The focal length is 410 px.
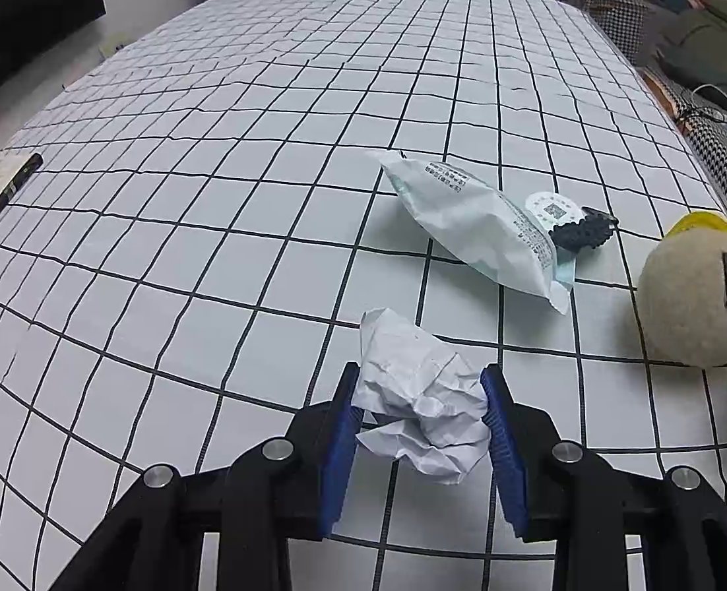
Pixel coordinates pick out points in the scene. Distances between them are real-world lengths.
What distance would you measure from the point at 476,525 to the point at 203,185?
0.254 meters

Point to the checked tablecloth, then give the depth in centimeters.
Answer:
(225, 201), 24.5 centimeters

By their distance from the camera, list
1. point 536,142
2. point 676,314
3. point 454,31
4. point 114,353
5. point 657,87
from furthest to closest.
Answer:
point 657,87
point 454,31
point 536,142
point 114,353
point 676,314

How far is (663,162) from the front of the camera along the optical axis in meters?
0.265

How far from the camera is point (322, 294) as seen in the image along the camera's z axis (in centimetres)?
19.9

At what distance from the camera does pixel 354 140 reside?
0.916ft

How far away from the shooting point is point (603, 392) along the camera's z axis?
0.157 m

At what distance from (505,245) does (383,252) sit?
7.0 centimetres

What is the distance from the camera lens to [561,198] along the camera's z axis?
22.0 centimetres

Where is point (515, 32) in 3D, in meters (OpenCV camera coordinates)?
(0.204, -0.374, 0.456)

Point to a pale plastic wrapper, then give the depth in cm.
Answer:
(482, 234), 16.9 cm

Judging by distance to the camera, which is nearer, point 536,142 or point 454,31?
point 536,142

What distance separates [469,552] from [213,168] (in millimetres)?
275

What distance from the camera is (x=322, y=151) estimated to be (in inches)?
10.72

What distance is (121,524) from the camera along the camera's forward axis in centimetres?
5.6

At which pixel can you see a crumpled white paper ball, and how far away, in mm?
(423, 399), 104 mm

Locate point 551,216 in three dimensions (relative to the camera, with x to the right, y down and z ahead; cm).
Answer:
(10.6, -4.5, 21.1)

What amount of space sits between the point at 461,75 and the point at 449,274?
0.848 feet

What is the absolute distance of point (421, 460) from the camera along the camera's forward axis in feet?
0.346

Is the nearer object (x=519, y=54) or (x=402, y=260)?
(x=402, y=260)

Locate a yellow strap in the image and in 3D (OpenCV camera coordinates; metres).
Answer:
(706, 220), at (0.168, -0.035, 0.145)
